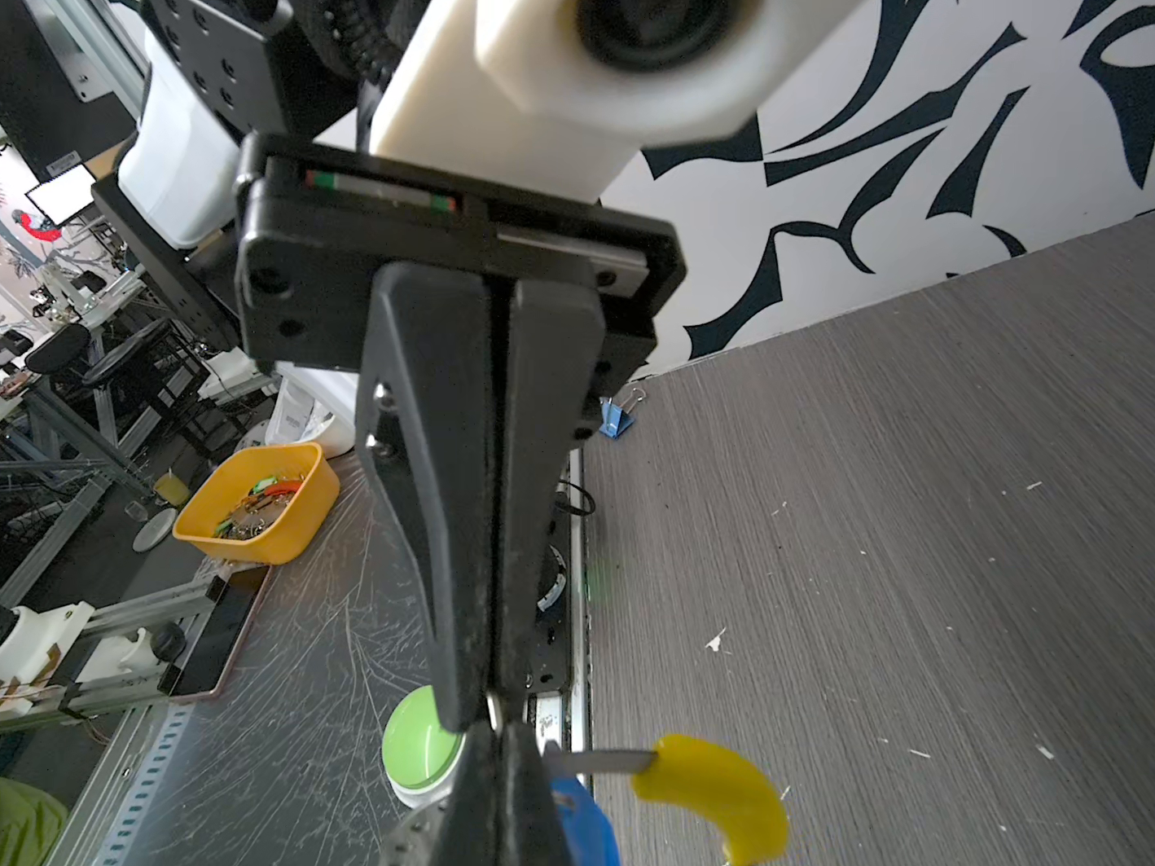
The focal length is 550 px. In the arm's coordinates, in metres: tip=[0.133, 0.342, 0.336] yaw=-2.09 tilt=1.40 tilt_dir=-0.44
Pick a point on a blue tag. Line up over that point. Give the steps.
Blue tag: at (590, 840)
Where the gripper would land: below the picture
Error right in the picture ~ 0.019 m
Error up in the picture ~ -0.019 m (measured in the arm's xy plane; from this camera angle, the point appears above the landing spot)
Picture right, in the arm's axes = (cos(yaw), sin(yaw)) = (cos(-2.09), sin(-2.09)) = (-0.496, -0.868)
Picture up, in the arm's axes = (-sin(yaw), cos(yaw)) = (0.868, -0.496)
Move = error right * picture right + error up * picture up = 0.019 * (-0.496, -0.868) + (-0.019) * (0.868, -0.496) = (-0.026, -0.007) m
New position = tip + move = (0.133, 0.342) + (-0.026, -0.007) = (0.107, 0.335) m
Length of the move = sqrt((-0.026)**2 + (-0.007)**2) = 0.027 m
Lined up to begin with (within 0.02 m)? 0.027 >= 0.02, so no
